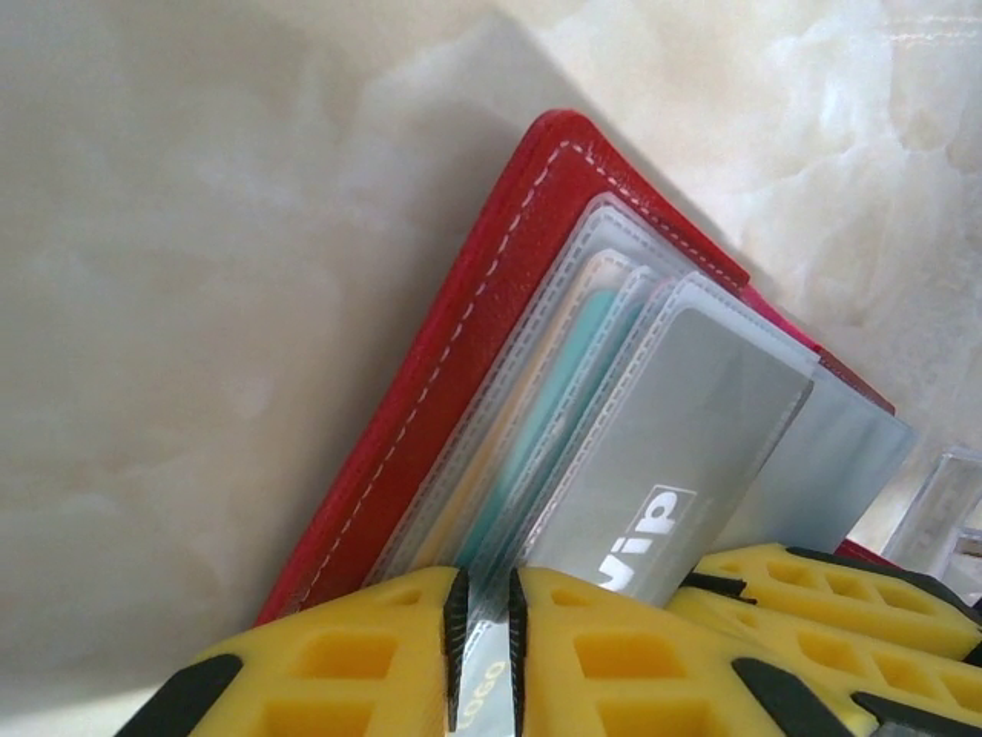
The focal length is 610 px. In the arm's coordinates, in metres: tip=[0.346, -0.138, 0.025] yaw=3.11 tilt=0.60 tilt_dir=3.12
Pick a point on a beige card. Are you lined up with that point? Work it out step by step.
Beige card: pixel (479, 462)
Where the gripper would land if it went straight down: (486, 594)
Offset right in the picture: about -0.003 m
Offset up in the picture: about 0.027 m
Picture right, in the arm's axes = (cos(yaw), sin(yaw)) = (cos(3.11), sin(3.11)) = (-1.000, 0.032)
Picture up, in the arm's axes = (-sin(yaw), cos(yaw)) = (-0.032, -1.000)
Move = offset right * picture right + offset up * picture up = -0.003 * (-1.000, 0.032) + 0.027 * (-0.032, -1.000) = (0.002, -0.027) m
Goal = tip + move = (0.346, -0.138) + (0.002, -0.027) = (0.348, -0.165) m
Length of the move = sqrt(0.002^2 + (-0.027)^2) = 0.027 m
Lined up (within 0.02 m)? 0.027 >= 0.02, so no
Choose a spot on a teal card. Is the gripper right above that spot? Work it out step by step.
Teal card: pixel (545, 416)
Where the gripper would land if it went straight down: (486, 594)
Offset right in the picture: about 0.007 m
Offset up in the picture: about 0.031 m
Picture right, in the arm's axes = (cos(yaw), sin(yaw)) = (cos(3.11), sin(3.11)) = (-1.000, 0.032)
Picture up, in the arm's axes = (-sin(yaw), cos(yaw)) = (-0.032, -1.000)
Move = offset right * picture right + offset up * picture up = 0.007 * (-1.000, 0.032) + 0.031 * (-0.032, -1.000) = (-0.008, -0.031) m
Goal = tip + move = (0.346, -0.138) + (-0.008, -0.031) = (0.338, -0.169) m
Length of the move = sqrt((-0.008)^2 + (-0.031)^2) = 0.032 m
Lined up (within 0.02 m)? 0.032 >= 0.02, so no
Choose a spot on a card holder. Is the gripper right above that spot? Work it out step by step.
Card holder: pixel (447, 353)
Where the gripper would land if it went straight down: (486, 594)
Offset right in the picture: about -0.007 m
Offset up in the picture: about 0.044 m
Picture right, in the arm's axes = (cos(yaw), sin(yaw)) = (cos(3.11), sin(3.11)) = (-1.000, 0.032)
Picture up, in the arm's axes = (-sin(yaw), cos(yaw)) = (-0.032, -1.000)
Move = offset right * picture right + offset up * picture up = -0.007 * (-1.000, 0.032) + 0.044 * (-0.032, -1.000) = (0.006, -0.044) m
Goal = tip + move = (0.346, -0.138) + (0.006, -0.044) = (0.352, -0.182) m
Length of the move = sqrt(0.006^2 + (-0.044)^2) = 0.044 m
Lined up (within 0.02 m)? 0.044 >= 0.02, so no
